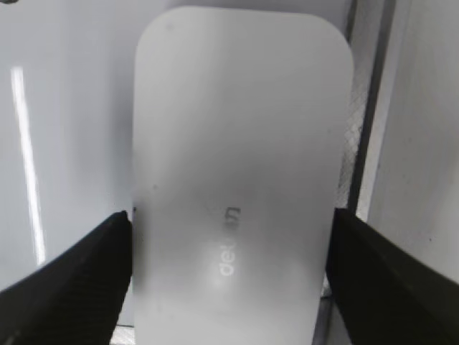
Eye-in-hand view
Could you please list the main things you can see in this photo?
A pale rounded rectangular object, two gripper fingers
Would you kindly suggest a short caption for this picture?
Close-up from between the gripper's fingers
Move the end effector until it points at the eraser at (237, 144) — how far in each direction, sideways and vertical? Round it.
right: 0.00 m, then up: 0.03 m
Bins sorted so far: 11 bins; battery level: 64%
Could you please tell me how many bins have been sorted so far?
So far, 11 bins have been sorted.
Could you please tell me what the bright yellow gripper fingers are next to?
The fingers are black, not yellow
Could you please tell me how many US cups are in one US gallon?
16 cups
